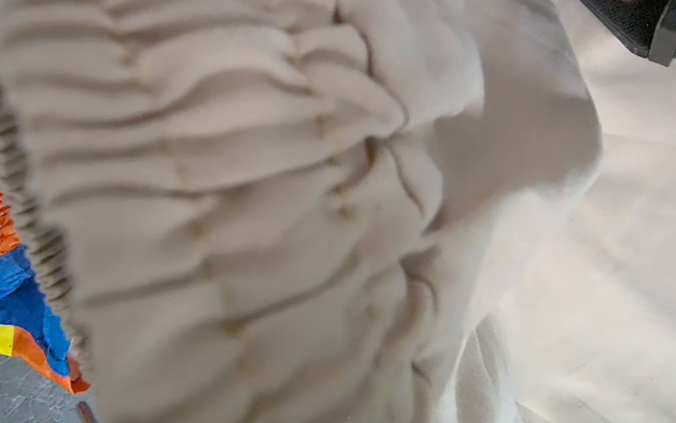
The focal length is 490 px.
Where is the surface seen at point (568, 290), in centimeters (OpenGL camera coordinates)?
(12.1, -3.7, -27.7)

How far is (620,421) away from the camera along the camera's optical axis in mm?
297

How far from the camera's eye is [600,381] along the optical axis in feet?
0.953

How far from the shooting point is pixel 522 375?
0.919 ft

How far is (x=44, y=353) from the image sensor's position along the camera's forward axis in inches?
8.25

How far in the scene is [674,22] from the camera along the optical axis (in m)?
0.169

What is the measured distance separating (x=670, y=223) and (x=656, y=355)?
0.068m

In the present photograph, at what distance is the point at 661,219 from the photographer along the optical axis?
0.282 meters

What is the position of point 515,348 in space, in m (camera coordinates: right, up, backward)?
(0.092, -0.065, -0.276)

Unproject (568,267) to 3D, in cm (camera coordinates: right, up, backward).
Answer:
(12.0, -2.5, -27.4)

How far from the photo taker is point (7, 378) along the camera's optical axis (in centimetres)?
26.7

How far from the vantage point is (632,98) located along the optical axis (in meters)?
0.263

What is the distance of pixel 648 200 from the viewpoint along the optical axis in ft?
0.915
